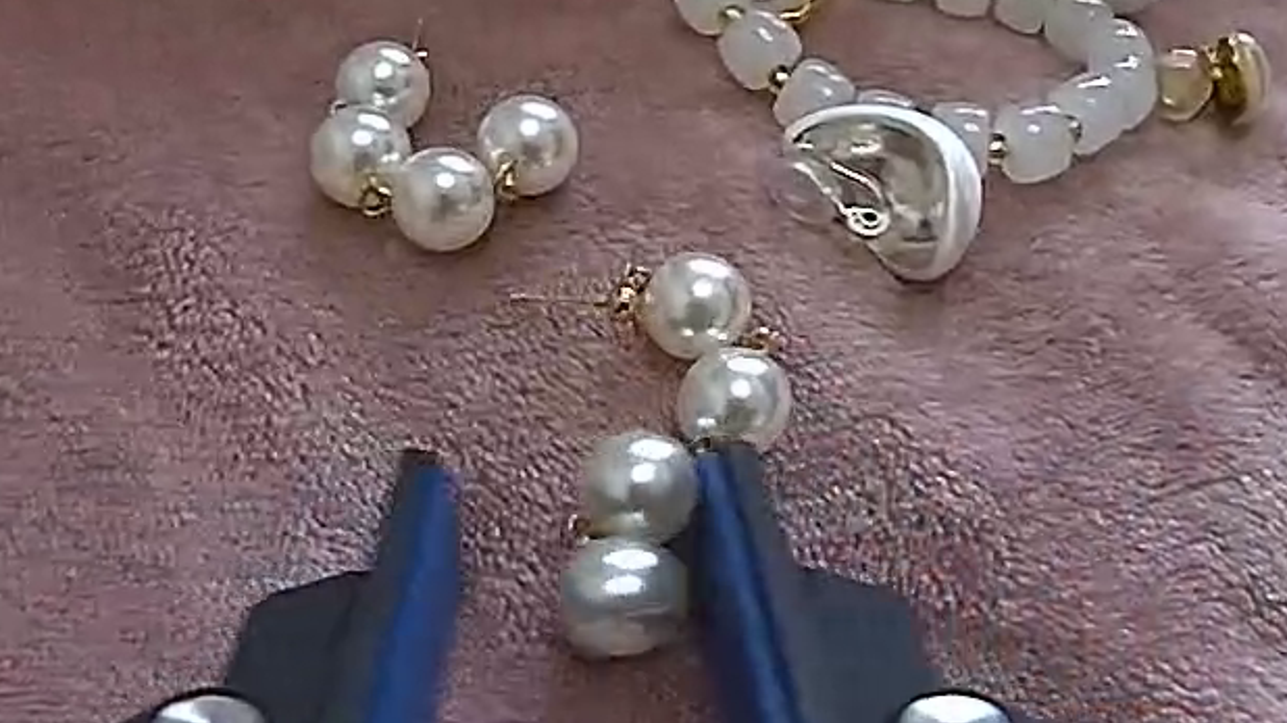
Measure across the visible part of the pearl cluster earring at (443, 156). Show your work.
Actual size ≈ 2.7 cm
Edge pixels: (327, 112), (542, 195)
Apparent size = √((542 - 327)² + (195 - 112)²) = 230 px
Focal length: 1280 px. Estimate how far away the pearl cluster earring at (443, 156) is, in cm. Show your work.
Depth = focal length · actual size / apparent size = 1280 · 2.7 / 230 = 15.0 cm
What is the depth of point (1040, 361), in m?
0.138
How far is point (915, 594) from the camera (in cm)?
11.7
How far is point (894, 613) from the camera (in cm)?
9.4
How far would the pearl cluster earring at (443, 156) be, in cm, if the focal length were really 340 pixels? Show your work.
Depth = focal length · actual size / apparent size = 340 · 2.7 / 230 = 4.0 cm
